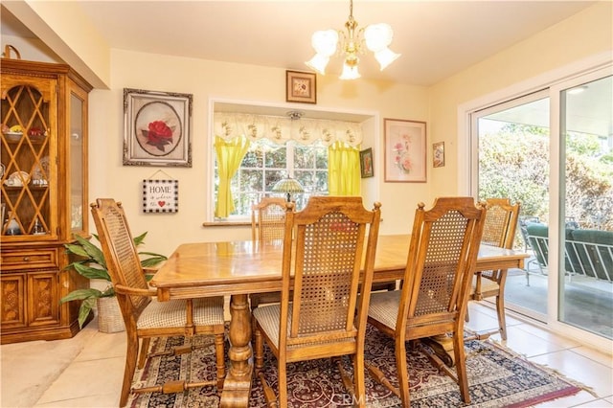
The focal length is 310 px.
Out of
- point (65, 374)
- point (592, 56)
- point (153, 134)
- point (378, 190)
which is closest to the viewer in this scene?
point (65, 374)

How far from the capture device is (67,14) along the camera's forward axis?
2.09m

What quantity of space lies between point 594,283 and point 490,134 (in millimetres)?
1659

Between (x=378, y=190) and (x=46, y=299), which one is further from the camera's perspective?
(x=378, y=190)

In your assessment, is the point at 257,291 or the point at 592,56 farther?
the point at 592,56

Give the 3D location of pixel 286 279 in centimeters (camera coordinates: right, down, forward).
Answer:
(-8, 32, 130)

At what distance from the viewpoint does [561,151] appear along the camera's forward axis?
2.54 m

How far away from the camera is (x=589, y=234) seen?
2393 mm

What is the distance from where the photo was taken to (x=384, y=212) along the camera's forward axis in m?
3.82

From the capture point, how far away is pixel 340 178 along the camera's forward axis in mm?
3922

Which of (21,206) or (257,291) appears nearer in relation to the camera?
(257,291)

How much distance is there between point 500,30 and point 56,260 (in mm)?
4079

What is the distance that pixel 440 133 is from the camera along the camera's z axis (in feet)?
12.5

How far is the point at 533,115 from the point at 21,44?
457 centimetres

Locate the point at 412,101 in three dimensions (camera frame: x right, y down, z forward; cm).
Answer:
(134, -130, 390)

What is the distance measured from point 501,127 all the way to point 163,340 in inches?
145

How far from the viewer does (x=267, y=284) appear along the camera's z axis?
4.76 feet

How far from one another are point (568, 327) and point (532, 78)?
2.11m

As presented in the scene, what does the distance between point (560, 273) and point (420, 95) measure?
2.48 metres

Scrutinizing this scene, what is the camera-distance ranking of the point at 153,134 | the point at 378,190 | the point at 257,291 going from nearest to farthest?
the point at 257,291 → the point at 153,134 → the point at 378,190

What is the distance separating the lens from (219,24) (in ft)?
8.34

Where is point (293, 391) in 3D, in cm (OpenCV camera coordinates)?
(-7, 105, 173)

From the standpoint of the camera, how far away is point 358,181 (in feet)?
13.2
